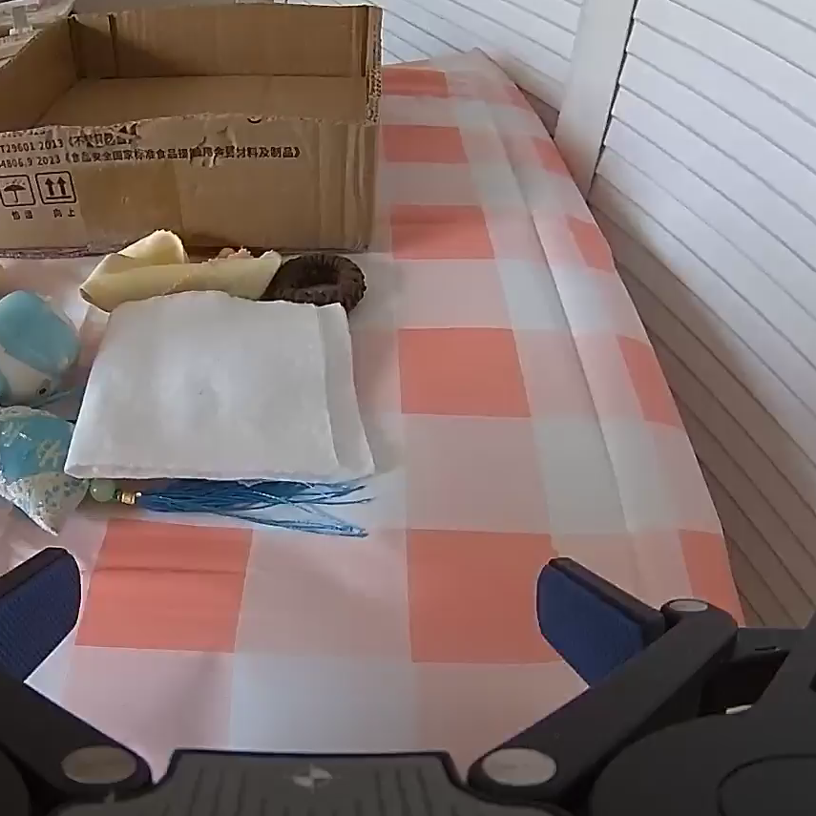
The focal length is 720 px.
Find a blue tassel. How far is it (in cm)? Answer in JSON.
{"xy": [247, 500], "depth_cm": 26.8}
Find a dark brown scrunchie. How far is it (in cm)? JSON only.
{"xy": [316, 276], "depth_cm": 35.7}
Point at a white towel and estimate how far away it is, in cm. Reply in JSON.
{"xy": [204, 384], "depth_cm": 28.3}
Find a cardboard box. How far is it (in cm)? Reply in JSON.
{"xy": [220, 125], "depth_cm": 32.1}
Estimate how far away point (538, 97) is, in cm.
57.7
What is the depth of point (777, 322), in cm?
36.8
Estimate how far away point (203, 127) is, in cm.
32.2
